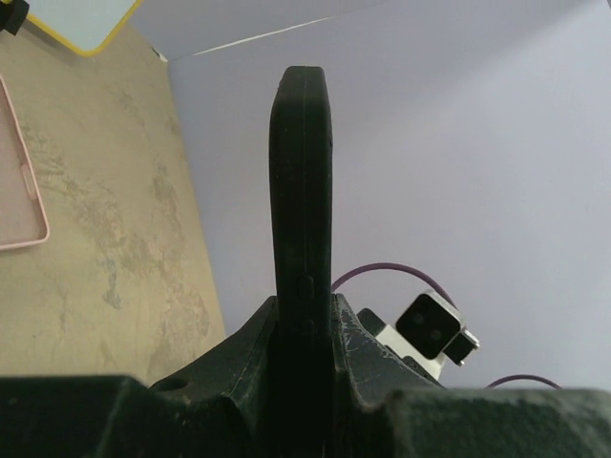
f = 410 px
**Question:** Work out whether the spot at pixel (173, 332) or the spot at pixel (437, 286) is the more distant one. Reply in plain English.
**Answer:** The spot at pixel (437, 286) is farther.

**Question:** Which is the more distant of the spot at pixel (133, 205) and the spot at pixel (233, 60)? Reply in plain English.
**Answer:** Looks like the spot at pixel (233, 60).

**Question:** what is distance of the spot at pixel (407, 186) to the camera
In millimetres, please. Reply in plain English.
**Answer:** 808mm, roughly.

**Question:** What's the distance to the spot at pixel (110, 176) from the camera position in millimetres? Reply in plain English.
**Answer:** 509mm.

